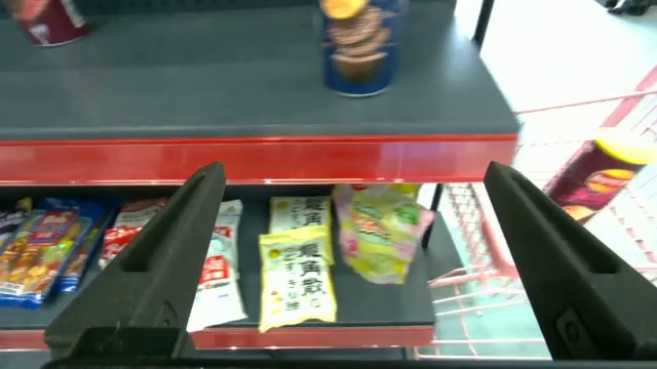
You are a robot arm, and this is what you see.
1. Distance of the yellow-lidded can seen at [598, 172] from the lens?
~43.4 centimeters.
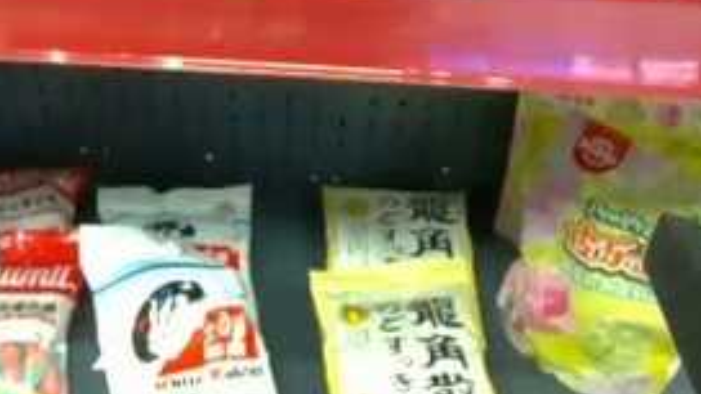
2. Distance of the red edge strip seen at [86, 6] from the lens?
~31.4 centimeters.
